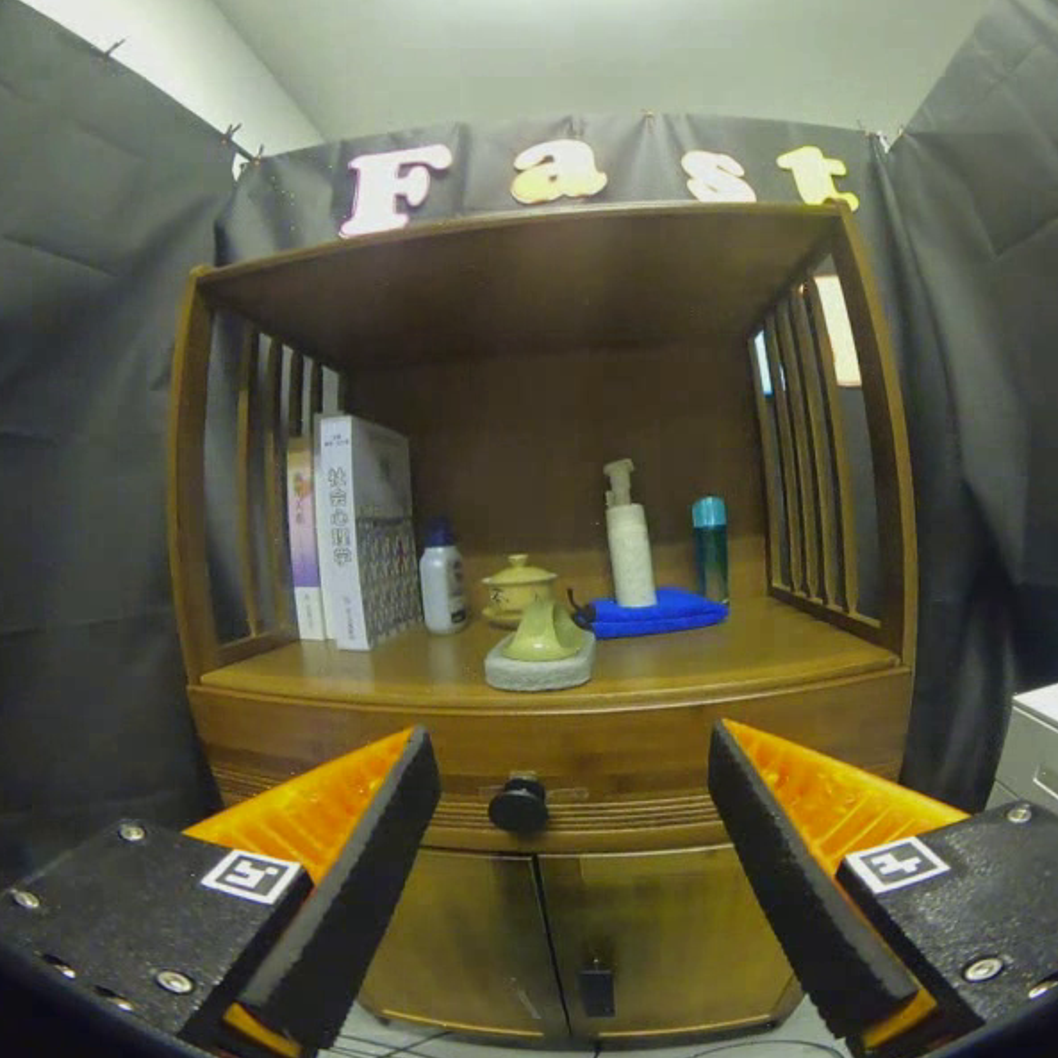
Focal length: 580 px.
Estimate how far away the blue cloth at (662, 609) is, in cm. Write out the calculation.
True size ~ 12.0 cm
Endpoints: (595, 618), (717, 603)
Apparent size = sqrt((717 - 595)**2 + (618 - 603)**2) = 123 px
Distance = focal length * true size / apparent size = 580 * 12.0 / 123 = 56.6 cm
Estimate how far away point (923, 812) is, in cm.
7.8
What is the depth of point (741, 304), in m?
0.580
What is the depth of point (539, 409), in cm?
72.7
